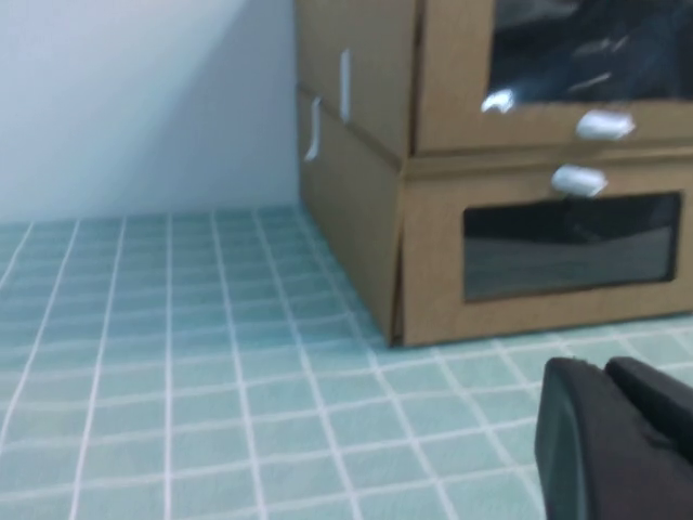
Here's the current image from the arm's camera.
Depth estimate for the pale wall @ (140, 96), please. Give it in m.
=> 0.671
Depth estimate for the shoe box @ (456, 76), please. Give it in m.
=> 0.406
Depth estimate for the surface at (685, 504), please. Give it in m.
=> 0.073
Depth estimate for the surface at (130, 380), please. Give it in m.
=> 0.433
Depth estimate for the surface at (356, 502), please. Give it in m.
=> 0.342
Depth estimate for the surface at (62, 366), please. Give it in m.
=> 0.447
